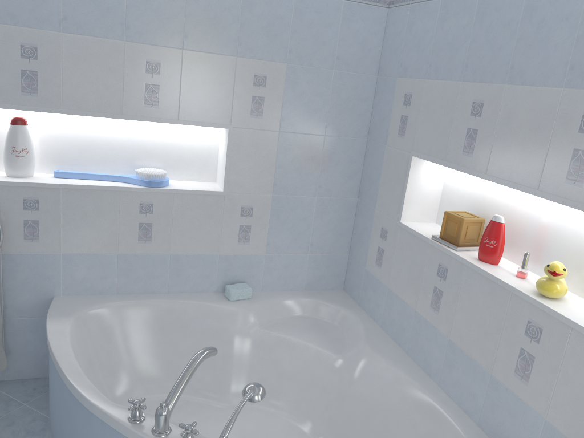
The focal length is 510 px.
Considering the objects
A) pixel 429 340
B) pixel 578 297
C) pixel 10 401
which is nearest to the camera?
pixel 578 297

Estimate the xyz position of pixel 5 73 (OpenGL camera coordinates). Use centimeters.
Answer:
(-120, 61, -213)

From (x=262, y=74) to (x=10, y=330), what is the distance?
5.69 ft

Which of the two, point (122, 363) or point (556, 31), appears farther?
point (122, 363)

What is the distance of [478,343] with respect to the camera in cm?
188

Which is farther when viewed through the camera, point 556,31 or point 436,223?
point 436,223

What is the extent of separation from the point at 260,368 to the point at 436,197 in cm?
121

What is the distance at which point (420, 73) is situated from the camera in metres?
2.29

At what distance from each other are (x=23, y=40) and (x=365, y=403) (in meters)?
2.12

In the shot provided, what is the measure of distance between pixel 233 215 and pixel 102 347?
0.89 metres

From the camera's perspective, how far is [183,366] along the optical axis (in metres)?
2.54

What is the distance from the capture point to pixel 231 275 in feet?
8.93

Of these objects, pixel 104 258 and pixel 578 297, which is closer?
pixel 578 297

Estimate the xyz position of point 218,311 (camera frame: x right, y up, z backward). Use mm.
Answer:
(-374, -470, -2583)

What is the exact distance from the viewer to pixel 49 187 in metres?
2.31

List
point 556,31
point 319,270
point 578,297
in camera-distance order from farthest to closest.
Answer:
point 319,270
point 578,297
point 556,31

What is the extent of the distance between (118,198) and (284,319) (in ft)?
3.46

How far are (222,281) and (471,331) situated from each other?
1328 mm

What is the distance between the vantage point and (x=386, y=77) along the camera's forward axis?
101 inches

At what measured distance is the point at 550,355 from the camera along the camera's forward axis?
5.15 feet

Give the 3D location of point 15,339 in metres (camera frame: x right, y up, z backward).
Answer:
(-1.34, -0.59, -2.46)

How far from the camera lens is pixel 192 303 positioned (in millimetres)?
2589

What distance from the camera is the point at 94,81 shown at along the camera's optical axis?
88.3 inches
